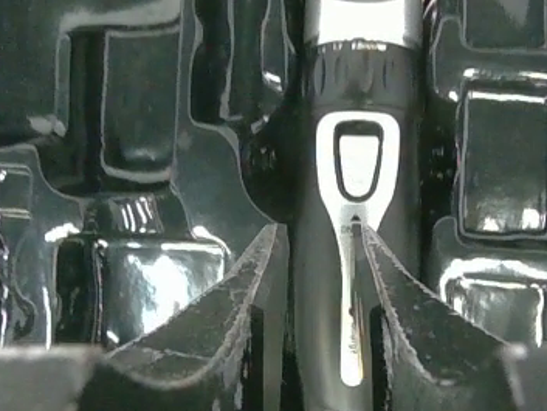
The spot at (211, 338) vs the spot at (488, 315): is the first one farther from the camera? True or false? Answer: false
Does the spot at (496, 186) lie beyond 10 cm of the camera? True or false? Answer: true
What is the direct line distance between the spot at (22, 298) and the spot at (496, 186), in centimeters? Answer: Roughly 14.9 cm in a straight line.
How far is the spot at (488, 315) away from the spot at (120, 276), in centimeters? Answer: Looks like 11.2 cm.
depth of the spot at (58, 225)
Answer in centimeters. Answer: 19.4 cm.
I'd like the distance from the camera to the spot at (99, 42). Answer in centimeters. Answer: The spot at (99, 42) sits about 22.2 cm away.
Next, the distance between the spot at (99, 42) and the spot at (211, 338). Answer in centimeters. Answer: 16.6 cm
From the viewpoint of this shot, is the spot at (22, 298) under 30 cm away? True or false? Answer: true
